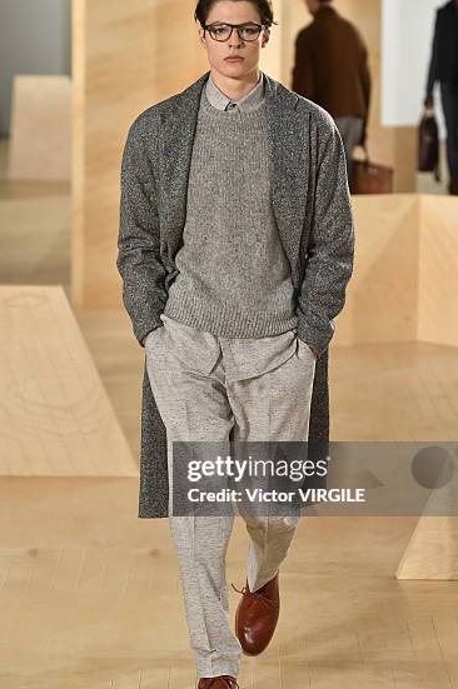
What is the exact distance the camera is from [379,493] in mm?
8079

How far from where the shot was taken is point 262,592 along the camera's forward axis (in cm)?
573

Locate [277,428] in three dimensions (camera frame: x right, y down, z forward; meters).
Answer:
(0.10, 0.18, 5.24)

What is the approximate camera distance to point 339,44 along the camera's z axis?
39.8 feet

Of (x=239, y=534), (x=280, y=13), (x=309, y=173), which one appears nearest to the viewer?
(x=309, y=173)

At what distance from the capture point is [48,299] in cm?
830

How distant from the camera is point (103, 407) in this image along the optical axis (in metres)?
8.18

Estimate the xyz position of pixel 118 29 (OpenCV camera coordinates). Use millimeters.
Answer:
(-581, -1655, 12735)

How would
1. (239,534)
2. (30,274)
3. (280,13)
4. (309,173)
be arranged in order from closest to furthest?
(309,173) → (239,534) → (280,13) → (30,274)

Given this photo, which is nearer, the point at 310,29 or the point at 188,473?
the point at 188,473

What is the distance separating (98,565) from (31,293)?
5.64 ft

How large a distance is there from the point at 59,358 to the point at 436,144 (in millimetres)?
4339

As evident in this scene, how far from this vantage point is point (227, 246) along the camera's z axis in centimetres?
506

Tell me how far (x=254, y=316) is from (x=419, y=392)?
5.10 m

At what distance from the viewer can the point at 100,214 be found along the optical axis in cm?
1298

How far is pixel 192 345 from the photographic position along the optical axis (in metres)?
5.14

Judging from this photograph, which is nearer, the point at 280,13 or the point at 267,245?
the point at 267,245

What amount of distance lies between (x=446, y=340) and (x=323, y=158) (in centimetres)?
678

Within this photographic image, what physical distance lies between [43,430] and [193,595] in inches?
120

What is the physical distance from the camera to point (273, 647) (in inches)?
234

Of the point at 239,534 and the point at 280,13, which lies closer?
the point at 239,534

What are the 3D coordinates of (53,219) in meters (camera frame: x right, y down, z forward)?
(-1.34, -0.95, 18.47)

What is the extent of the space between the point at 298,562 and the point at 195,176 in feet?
6.95
